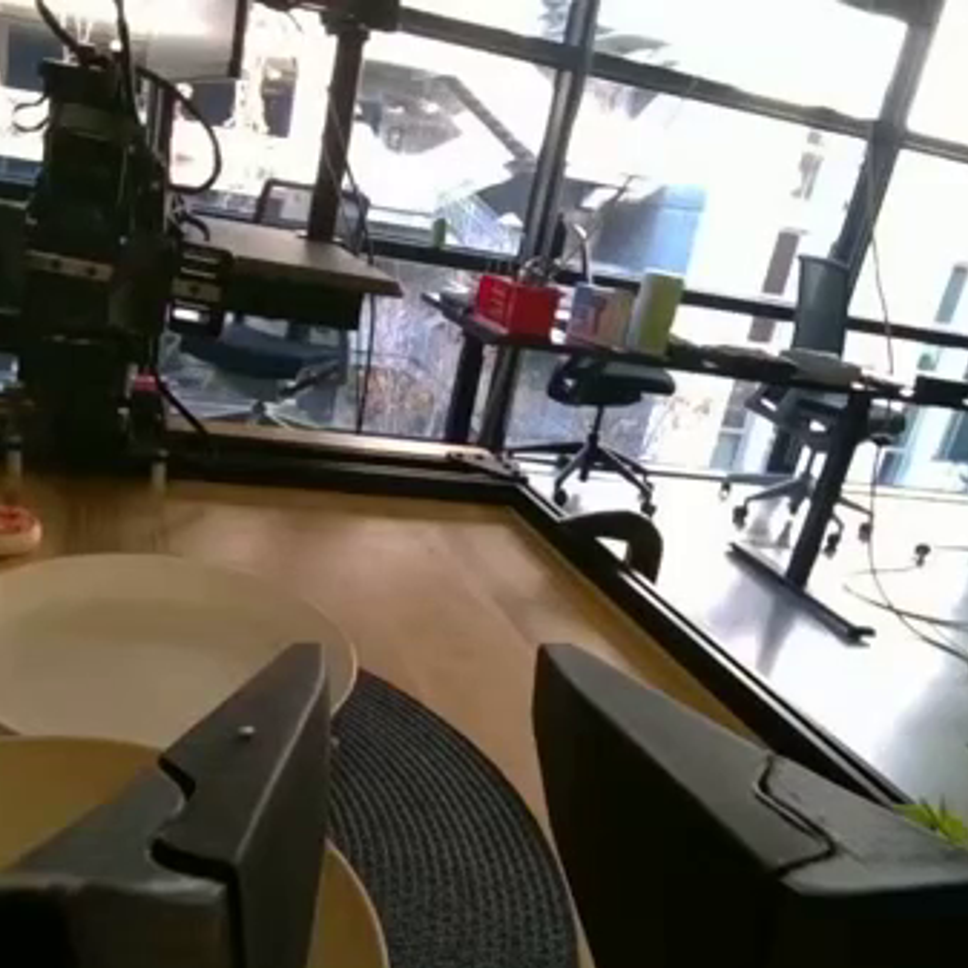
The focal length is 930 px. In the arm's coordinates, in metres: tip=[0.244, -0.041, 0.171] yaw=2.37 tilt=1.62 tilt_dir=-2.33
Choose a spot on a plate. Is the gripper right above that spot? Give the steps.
Plate: pixel (96, 647)
Where the gripper would land: below the image
Offset right in the image ≈ -0.119 m
Offset up in the image ≈ 0.328 m
Image right, in the arm's axes = (cos(yaw), sin(yaw)) = (cos(2.37), sin(2.37)) = (-0.717, 0.697)
Image up, in the arm's axes = (-sin(yaw), cos(yaw)) = (-0.697, -0.717)
Move = offset right · image right + offset up · image up = -0.119 · (-0.717, 0.697) + 0.328 · (-0.697, -0.717) = (-0.143, -0.318) m
Target = tip + move = (0.244, -0.041) + (-0.143, -0.318) = (0.101, -0.359) m
Distance to move = √((-0.143)² + (-0.318)²) = 0.349 m
Lined up (within 0.02 m)? 0.349 ≥ 0.02, so no
